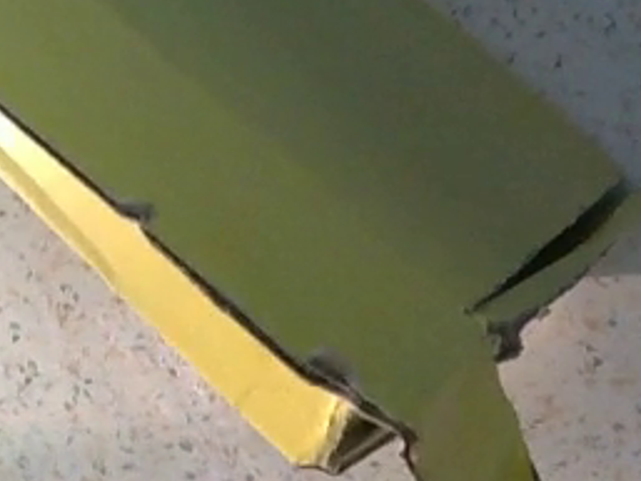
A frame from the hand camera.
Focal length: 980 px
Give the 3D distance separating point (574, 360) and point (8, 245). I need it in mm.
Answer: 168 mm
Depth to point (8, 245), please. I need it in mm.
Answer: 302 mm
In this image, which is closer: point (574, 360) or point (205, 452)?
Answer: point (574, 360)
